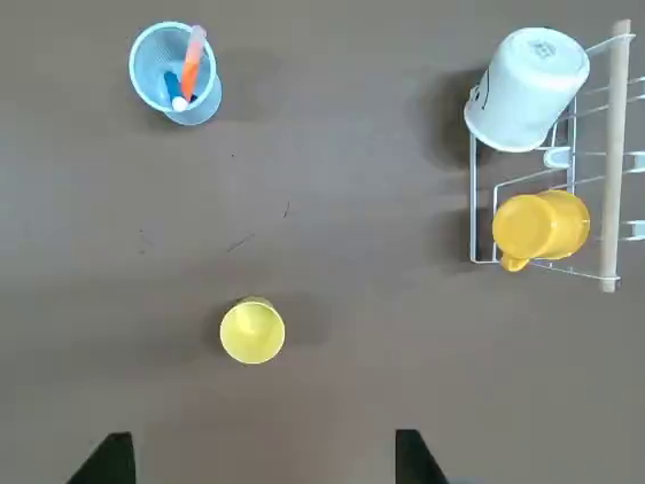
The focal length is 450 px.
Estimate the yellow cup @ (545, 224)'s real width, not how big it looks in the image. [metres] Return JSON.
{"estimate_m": 0.093}

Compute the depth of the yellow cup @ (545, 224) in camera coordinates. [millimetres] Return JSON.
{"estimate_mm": 428}

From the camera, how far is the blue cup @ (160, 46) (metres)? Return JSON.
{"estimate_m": 0.482}

